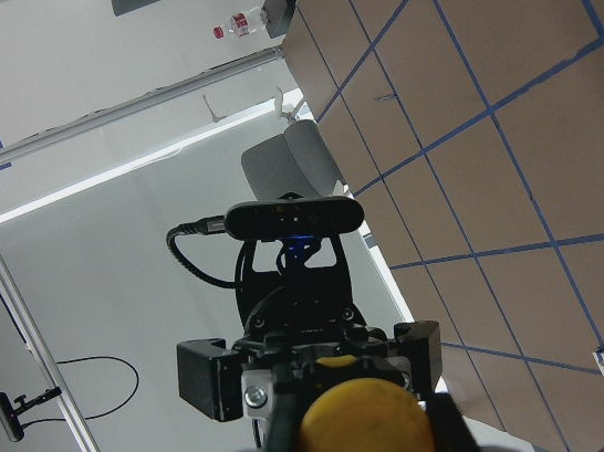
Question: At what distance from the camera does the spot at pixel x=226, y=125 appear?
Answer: From where the picture was taken, the spot at pixel x=226, y=125 is about 2.68 m away.

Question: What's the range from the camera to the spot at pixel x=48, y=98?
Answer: From the lens, the spot at pixel x=48, y=98 is about 2.55 m away.

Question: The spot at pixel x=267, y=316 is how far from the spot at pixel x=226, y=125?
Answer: The distance from the spot at pixel x=226, y=125 to the spot at pixel x=267, y=316 is 2.49 m.

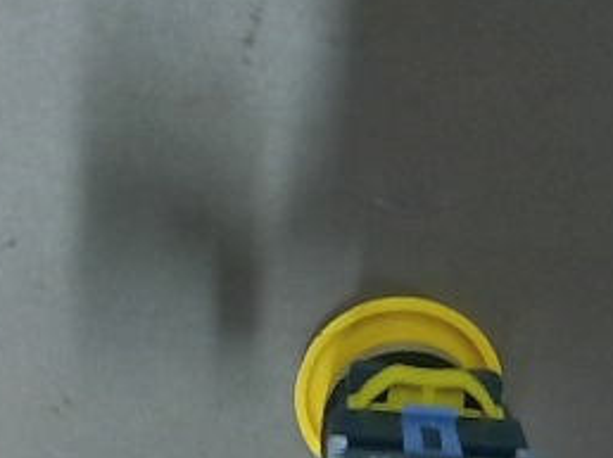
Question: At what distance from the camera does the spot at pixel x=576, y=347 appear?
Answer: From where the picture was taken, the spot at pixel x=576, y=347 is about 0.21 m away.

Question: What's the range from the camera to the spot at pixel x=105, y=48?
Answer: From the lens, the spot at pixel x=105, y=48 is about 0.19 m away.

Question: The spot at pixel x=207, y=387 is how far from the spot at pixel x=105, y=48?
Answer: The distance from the spot at pixel x=105, y=48 to the spot at pixel x=207, y=387 is 0.07 m.

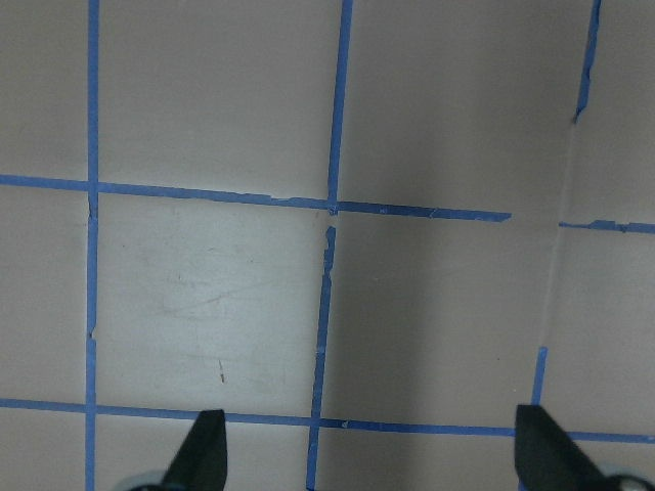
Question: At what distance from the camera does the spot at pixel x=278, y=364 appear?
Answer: From where the picture was taken, the spot at pixel x=278, y=364 is about 0.51 m away.

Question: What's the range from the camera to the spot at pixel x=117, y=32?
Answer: From the lens, the spot at pixel x=117, y=32 is about 0.45 m away.

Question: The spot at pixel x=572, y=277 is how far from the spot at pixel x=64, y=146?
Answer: The distance from the spot at pixel x=64, y=146 to the spot at pixel x=572, y=277 is 0.54 m.

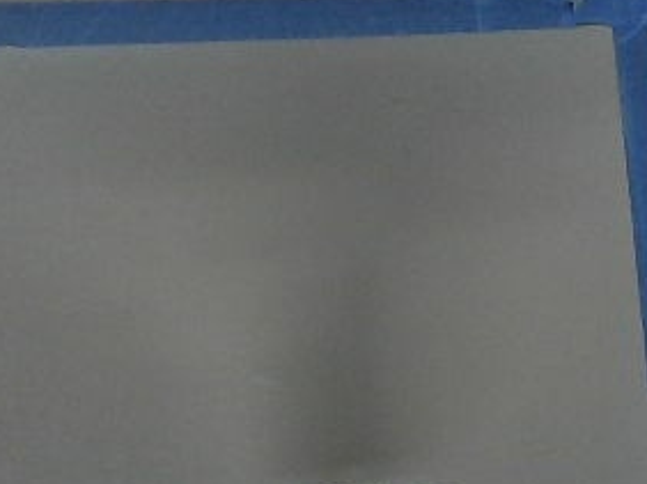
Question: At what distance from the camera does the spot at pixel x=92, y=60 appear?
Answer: From where the picture was taken, the spot at pixel x=92, y=60 is about 0.24 m away.

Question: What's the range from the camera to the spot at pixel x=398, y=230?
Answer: From the lens, the spot at pixel x=398, y=230 is about 0.25 m away.

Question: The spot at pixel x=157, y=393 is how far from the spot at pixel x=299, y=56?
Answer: The distance from the spot at pixel x=299, y=56 to the spot at pixel x=157, y=393 is 0.08 m.

